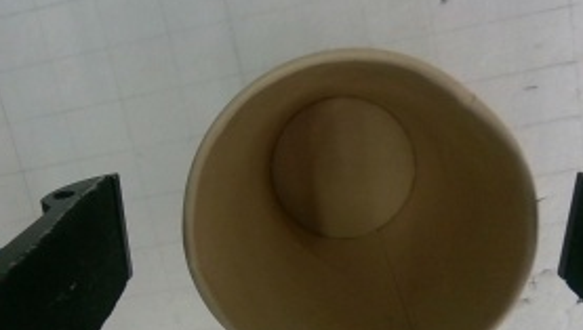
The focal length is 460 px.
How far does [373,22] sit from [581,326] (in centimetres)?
14.3

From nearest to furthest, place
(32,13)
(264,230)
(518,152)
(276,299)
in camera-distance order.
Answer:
1. (518,152)
2. (276,299)
3. (264,230)
4. (32,13)

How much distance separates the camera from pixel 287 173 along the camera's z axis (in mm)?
172

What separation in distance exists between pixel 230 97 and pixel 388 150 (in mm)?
61

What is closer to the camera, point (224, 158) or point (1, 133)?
point (224, 158)

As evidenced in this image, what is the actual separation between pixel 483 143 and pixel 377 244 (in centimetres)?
7.0

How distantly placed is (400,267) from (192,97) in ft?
0.316

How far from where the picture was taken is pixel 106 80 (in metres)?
0.174

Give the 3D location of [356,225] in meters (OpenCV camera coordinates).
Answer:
(0.025, 0.023, 0.173)

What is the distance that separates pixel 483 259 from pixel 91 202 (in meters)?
0.087

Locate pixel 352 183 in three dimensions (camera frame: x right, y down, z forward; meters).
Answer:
(0.023, 0.007, 0.171)

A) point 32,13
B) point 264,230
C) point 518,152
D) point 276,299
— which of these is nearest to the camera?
point 518,152

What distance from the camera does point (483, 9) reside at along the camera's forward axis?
0.526ft

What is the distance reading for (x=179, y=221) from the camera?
18.1 centimetres

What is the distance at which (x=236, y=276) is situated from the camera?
0.113 m

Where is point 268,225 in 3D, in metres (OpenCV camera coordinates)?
(-0.008, 0.020, 0.153)

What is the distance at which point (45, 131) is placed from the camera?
0.179 m

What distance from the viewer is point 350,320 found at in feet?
0.392

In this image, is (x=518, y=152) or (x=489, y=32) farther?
(x=489, y=32)

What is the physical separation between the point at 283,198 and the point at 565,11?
0.120 m

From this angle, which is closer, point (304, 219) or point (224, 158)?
point (224, 158)

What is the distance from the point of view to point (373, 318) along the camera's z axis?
0.393ft

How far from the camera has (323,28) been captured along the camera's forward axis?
165 mm
